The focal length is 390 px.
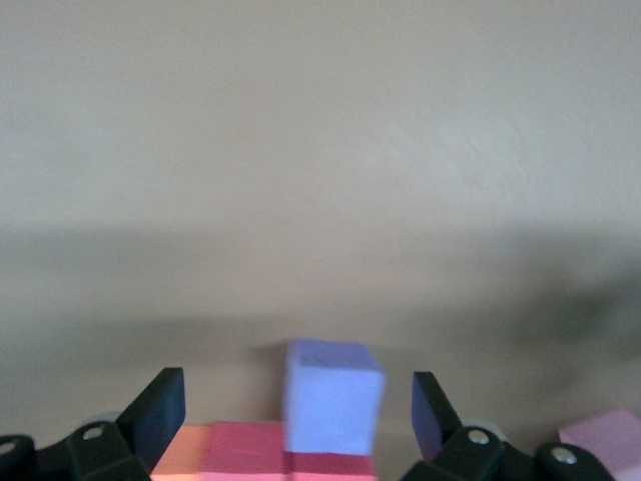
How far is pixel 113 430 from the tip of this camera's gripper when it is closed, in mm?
76

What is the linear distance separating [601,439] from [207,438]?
13.38 inches

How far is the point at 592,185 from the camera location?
0.331 meters

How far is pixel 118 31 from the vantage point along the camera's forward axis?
27.7cm

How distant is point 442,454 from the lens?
3.74 inches

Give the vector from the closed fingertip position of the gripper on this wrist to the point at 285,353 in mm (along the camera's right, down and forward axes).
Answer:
(-21, 27, 155)

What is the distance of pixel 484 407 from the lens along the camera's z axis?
1.130 ft

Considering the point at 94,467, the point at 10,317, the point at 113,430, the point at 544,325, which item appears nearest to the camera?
the point at 94,467

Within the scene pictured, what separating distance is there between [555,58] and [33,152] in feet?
1.348

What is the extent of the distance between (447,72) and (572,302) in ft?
0.745

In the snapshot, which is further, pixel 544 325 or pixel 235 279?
pixel 544 325

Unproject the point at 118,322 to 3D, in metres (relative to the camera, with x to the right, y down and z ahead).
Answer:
(-0.160, 0.060, 0.301)

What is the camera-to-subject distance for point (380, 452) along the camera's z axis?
13.34 inches

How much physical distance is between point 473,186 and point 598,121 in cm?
12.2

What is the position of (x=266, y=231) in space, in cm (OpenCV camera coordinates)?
(-4.5, -1.0, 30.5)

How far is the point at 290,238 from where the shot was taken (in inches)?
12.13

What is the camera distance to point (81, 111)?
281 millimetres

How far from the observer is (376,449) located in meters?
0.338

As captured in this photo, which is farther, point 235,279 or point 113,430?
point 235,279

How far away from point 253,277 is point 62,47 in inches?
8.43

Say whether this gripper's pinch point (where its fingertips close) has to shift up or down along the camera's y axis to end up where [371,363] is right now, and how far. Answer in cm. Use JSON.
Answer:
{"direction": "down", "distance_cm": 2.1}

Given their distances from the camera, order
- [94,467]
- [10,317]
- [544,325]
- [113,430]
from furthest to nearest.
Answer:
[544,325]
[10,317]
[113,430]
[94,467]

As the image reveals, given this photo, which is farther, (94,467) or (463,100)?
(463,100)

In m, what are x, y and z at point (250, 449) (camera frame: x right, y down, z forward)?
(-0.055, 0.155, 0.292)

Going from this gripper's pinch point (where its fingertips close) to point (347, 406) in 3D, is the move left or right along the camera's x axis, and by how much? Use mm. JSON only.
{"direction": "right", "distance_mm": 26}

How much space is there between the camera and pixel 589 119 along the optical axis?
0.324m

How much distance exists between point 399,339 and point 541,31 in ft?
0.906
